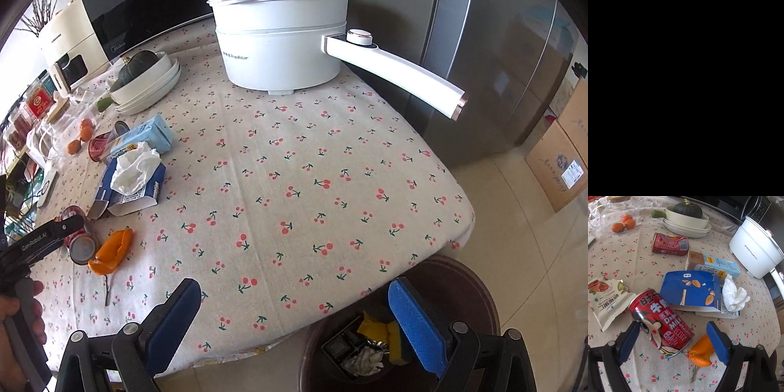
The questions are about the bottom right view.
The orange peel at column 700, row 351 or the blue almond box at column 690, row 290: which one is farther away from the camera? the blue almond box
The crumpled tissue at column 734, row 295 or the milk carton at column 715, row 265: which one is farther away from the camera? the milk carton
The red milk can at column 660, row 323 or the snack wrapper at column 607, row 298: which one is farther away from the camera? the snack wrapper
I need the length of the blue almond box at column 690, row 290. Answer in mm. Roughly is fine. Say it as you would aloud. one hundred five millimetres
